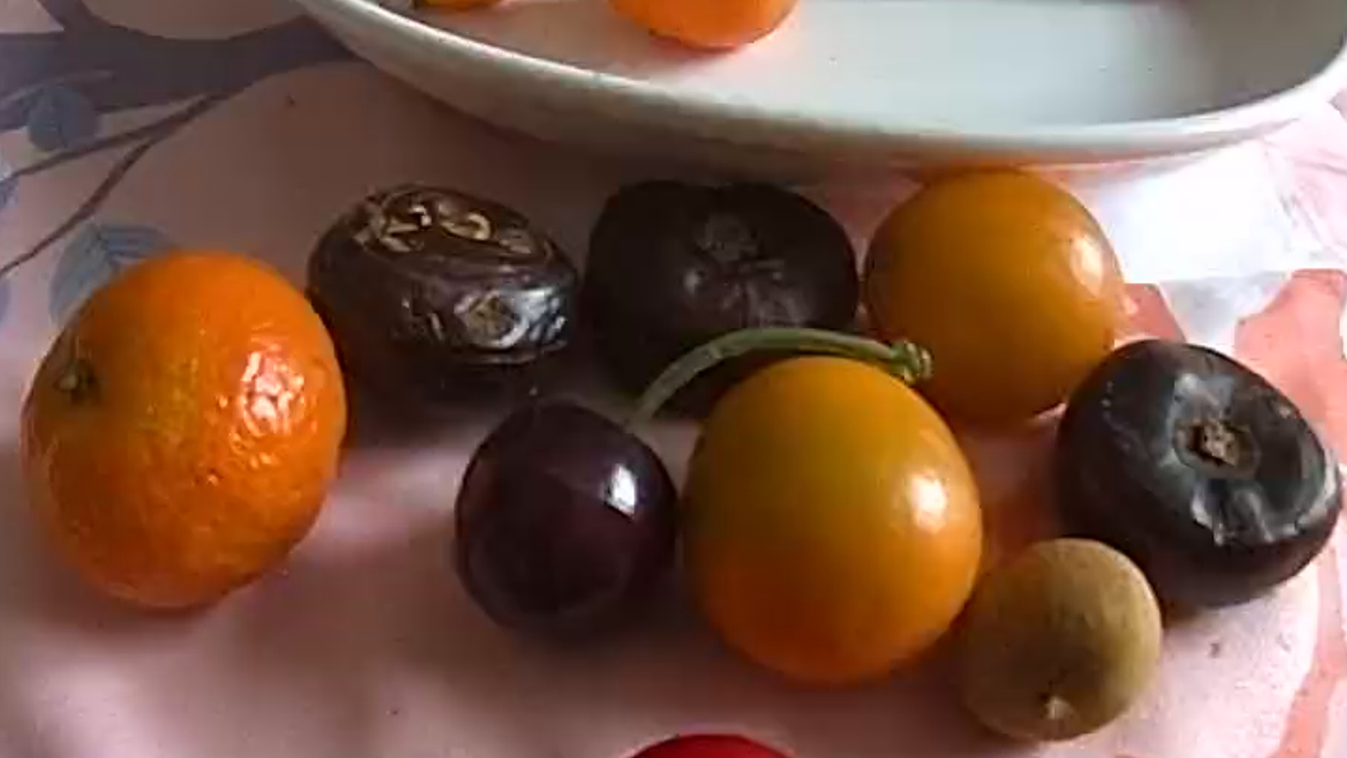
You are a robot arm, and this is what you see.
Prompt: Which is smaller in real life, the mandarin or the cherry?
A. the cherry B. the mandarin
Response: A.

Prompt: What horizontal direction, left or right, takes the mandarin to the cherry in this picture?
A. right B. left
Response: A.

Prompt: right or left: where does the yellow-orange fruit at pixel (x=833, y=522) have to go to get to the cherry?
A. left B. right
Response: A.

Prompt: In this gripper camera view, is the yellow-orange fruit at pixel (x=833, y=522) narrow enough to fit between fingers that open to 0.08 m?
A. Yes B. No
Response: A.

